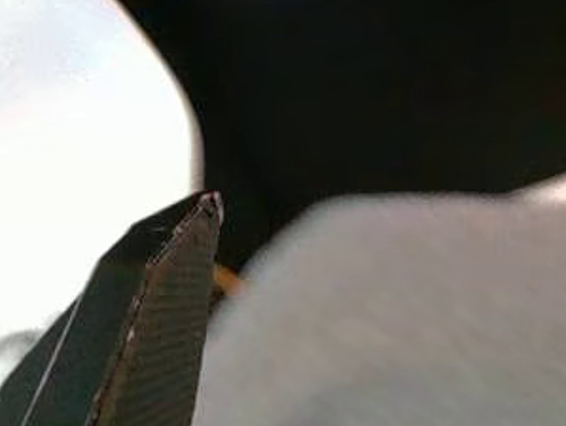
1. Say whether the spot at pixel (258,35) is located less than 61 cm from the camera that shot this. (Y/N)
N
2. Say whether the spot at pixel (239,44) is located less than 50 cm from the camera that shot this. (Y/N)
N
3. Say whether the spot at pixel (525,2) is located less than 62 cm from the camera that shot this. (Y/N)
N
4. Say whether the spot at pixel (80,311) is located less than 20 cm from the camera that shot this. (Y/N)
Y
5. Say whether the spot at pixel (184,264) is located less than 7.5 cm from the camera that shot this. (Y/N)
N
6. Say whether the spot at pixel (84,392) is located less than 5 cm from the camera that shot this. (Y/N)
N
